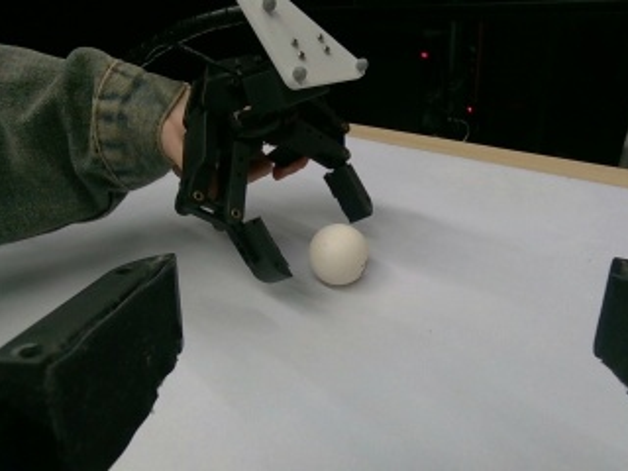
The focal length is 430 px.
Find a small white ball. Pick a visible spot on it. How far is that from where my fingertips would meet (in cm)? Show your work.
Where the fingertips would meet: pixel (378, 260), depth ≈ 11.2 cm
Small white ball: pixel (338, 254), depth ≈ 26.5 cm
Forward = object depth - fingertip depth = 26.5 - 11.2 = 15.3 cm
Right of the fingertips ≈ -1.3 cm
Down from the fingertips ≈ 0.5 cm
Total distance = sqrt(forward^2 + right^2 + down^2) = sqrt(15.3^2 + (-1.3)^2 + 0.5^2) = 15.4 cm
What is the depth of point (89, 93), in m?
0.272
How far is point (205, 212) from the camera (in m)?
0.234
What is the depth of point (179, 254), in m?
0.339
